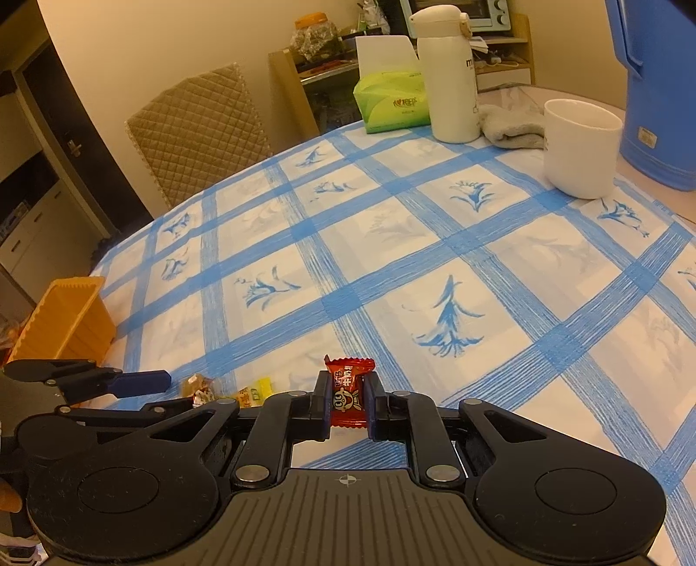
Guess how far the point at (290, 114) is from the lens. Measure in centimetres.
The depth is 111.4 centimetres.
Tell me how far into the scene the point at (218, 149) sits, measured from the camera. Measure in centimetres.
About 96.1 centimetres from the camera.
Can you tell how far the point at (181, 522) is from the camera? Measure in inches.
I'd estimate 1.6 inches.
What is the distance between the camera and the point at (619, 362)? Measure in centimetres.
15.4 centimetres.
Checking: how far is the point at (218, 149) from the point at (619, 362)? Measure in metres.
1.159 metres
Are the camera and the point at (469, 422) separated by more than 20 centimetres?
No
